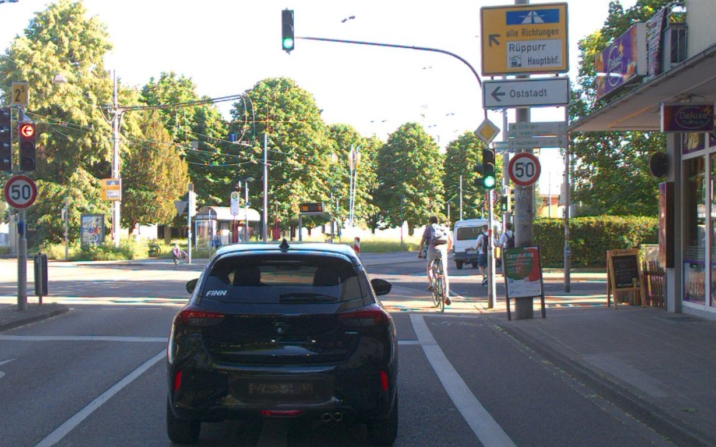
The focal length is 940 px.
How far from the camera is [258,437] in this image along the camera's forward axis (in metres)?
6.29

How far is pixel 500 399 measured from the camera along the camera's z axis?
8818mm

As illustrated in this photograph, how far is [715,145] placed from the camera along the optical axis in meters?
14.8

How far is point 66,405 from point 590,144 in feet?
115

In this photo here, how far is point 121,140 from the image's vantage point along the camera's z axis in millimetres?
59705

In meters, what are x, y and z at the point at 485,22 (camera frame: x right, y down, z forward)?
(2.28, -3.45, 17.08)

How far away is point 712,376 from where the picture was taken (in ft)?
30.0

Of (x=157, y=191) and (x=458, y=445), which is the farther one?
(x=157, y=191)

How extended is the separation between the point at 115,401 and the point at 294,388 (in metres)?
2.81

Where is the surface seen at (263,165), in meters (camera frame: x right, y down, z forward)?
(-7.42, -4.35, 73.38)

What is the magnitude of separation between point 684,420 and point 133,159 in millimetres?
57428

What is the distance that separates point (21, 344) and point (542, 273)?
25.2 metres

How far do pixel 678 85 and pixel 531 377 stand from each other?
4.75 m

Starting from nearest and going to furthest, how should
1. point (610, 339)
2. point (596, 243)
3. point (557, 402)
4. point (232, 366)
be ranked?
1. point (232, 366)
2. point (557, 402)
3. point (610, 339)
4. point (596, 243)

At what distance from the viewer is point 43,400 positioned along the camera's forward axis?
8418 millimetres

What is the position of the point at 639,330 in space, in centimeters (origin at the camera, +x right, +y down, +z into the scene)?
(396, 144, 1337)

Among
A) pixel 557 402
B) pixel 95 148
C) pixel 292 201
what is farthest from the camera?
pixel 292 201

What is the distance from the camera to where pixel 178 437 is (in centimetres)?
656

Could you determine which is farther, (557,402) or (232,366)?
(557,402)

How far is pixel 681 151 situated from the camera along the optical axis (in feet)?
53.7

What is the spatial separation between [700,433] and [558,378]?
3.31 metres

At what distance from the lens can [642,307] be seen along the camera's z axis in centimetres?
1810

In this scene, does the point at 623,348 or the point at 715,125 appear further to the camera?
the point at 715,125
